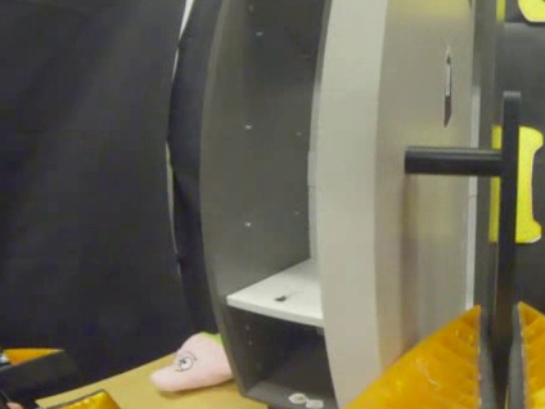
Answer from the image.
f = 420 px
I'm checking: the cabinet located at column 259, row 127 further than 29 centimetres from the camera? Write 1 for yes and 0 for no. 1
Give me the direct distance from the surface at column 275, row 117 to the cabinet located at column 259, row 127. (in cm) approximately 4.1 centimetres
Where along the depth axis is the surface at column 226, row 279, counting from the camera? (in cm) approximately 58.3 centimetres
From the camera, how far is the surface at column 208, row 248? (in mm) approximately 560 millimetres
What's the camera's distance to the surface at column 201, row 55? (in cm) approximately 110.4 centimetres
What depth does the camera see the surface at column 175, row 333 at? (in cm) approximately 123.9 centimetres
